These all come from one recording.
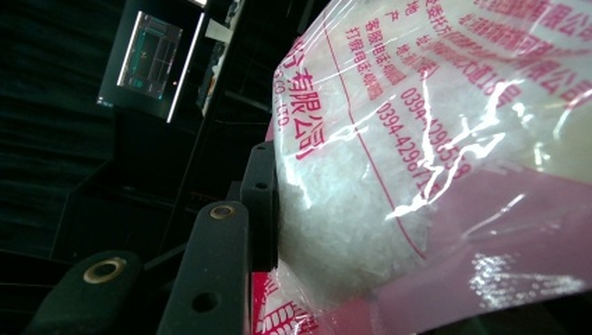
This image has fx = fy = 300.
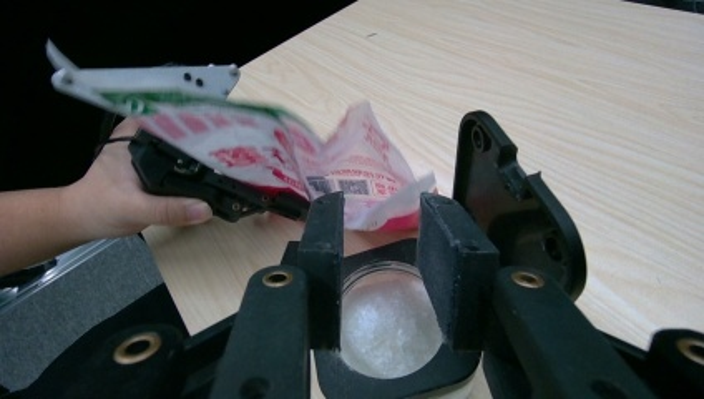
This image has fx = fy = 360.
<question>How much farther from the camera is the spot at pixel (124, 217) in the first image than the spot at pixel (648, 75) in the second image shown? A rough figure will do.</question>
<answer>128 cm</answer>
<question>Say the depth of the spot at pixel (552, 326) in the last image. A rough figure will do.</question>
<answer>about 6 cm</answer>
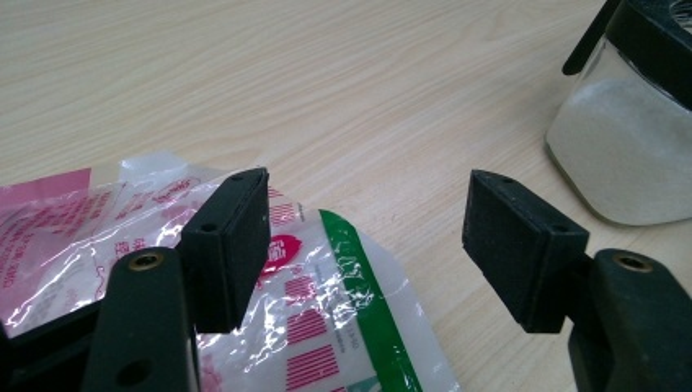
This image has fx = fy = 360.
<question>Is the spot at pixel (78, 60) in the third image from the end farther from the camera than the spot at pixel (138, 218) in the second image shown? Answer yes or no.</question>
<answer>yes</answer>
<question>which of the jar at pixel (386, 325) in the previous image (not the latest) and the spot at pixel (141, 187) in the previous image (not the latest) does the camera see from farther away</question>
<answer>the spot at pixel (141, 187) in the previous image (not the latest)</answer>
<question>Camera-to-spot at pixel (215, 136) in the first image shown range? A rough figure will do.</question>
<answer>about 168 cm</answer>
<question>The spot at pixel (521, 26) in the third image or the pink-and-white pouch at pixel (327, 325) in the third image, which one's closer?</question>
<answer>the pink-and-white pouch at pixel (327, 325) in the third image</answer>
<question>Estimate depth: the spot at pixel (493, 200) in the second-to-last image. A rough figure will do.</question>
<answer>about 13 cm</answer>
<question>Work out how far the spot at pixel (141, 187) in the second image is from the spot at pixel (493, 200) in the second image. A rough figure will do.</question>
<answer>about 23 cm</answer>
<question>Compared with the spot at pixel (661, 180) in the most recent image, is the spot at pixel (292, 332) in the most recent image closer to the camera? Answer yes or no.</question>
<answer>yes</answer>
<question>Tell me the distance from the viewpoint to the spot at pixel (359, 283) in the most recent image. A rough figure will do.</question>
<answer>about 13 cm</answer>
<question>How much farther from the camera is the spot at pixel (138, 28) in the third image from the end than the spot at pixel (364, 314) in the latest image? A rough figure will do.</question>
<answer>143 cm</answer>
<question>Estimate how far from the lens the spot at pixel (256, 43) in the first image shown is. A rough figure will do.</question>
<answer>about 194 cm</answer>
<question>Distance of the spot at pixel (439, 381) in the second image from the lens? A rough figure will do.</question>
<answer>about 15 cm</answer>
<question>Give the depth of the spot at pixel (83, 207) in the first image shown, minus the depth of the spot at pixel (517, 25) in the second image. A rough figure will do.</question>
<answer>112 cm</answer>
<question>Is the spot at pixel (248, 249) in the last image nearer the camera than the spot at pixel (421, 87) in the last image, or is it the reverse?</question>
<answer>the spot at pixel (248, 249) in the last image</answer>
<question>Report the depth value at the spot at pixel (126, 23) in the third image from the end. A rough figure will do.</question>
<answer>about 153 cm</answer>
